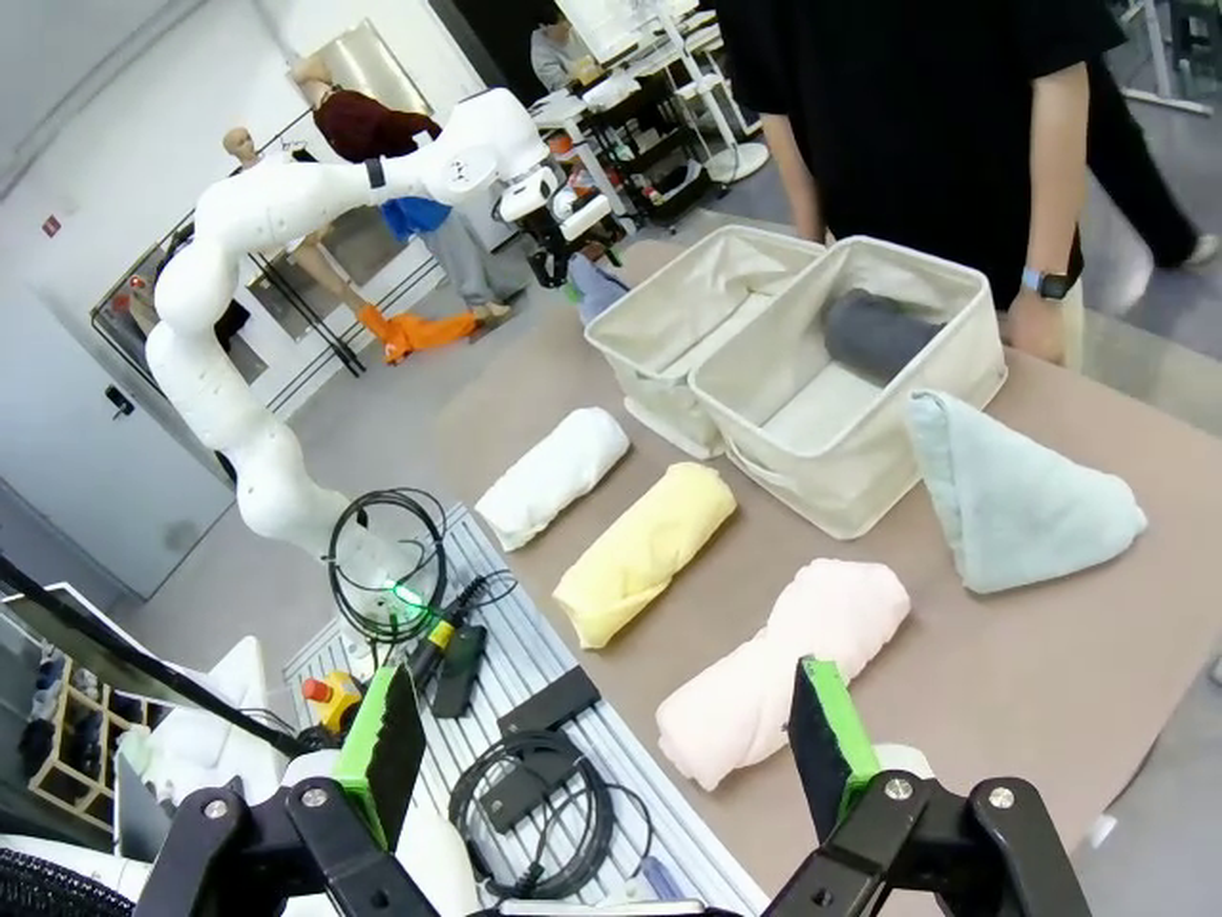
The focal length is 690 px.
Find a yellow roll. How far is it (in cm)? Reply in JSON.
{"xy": [659, 533], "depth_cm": 71.4}
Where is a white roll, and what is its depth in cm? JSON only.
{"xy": [569, 459], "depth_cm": 87.4}
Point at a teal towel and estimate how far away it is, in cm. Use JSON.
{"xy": [1028, 516], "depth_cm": 48.3}
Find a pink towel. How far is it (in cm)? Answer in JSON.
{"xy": [842, 610], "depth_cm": 54.7}
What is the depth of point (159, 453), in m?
3.67
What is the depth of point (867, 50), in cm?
64.6
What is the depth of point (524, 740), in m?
0.86
